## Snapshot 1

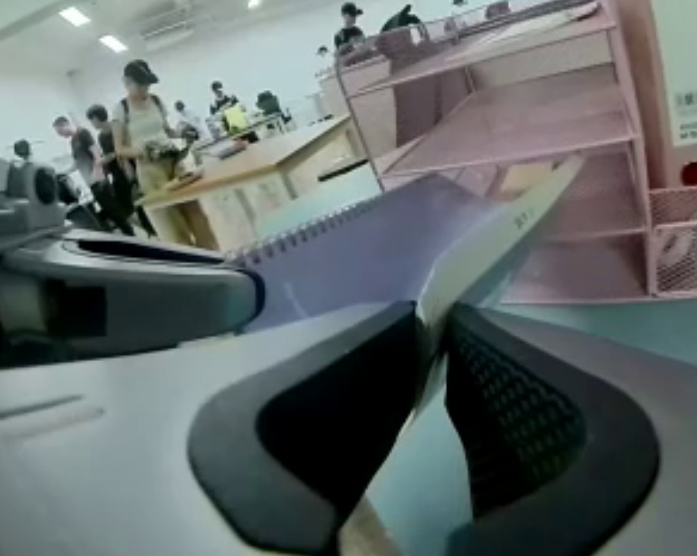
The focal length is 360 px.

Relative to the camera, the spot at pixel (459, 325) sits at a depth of 4.0 inches.
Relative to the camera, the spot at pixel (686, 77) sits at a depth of 6.6 inches.
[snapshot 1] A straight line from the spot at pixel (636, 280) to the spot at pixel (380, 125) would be 11.4 inches long.
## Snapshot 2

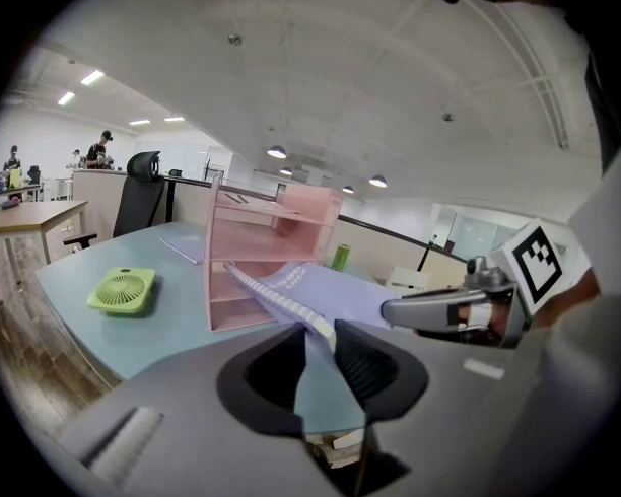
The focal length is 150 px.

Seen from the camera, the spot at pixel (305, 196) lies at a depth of 17.2 inches.
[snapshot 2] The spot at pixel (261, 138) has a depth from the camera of 171.8 inches.
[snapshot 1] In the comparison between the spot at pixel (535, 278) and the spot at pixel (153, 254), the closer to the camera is the spot at pixel (153, 254).
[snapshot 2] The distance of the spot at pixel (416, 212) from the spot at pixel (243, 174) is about 256.5 inches.
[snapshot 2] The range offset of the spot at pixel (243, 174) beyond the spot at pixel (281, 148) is 75.0 inches.
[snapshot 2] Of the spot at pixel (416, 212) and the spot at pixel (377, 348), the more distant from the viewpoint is the spot at pixel (416, 212).
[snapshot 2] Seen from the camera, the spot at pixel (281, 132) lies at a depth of 159.9 inches.
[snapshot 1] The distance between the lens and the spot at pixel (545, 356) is 3.0 inches.
